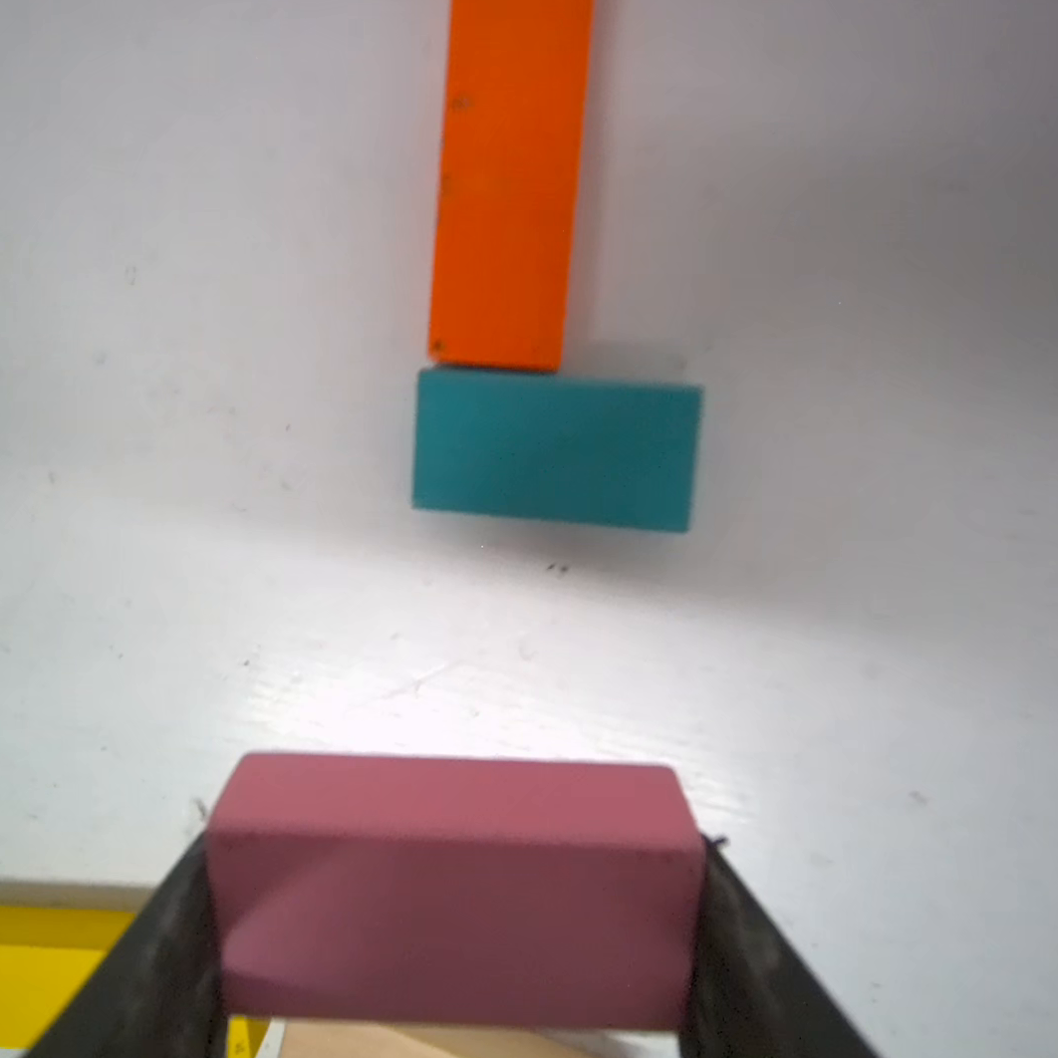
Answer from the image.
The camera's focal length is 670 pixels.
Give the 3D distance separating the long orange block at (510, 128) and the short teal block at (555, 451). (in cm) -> roughly 6.1 cm
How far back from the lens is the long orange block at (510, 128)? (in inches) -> Its depth is about 5.3 in.
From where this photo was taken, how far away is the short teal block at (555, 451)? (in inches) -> Around 5.5 in.
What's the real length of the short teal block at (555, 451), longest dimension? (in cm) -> Around 5.8 cm, longest side.
